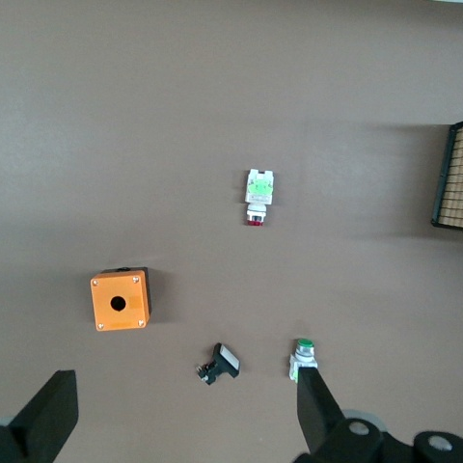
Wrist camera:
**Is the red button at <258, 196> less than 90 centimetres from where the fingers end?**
Yes

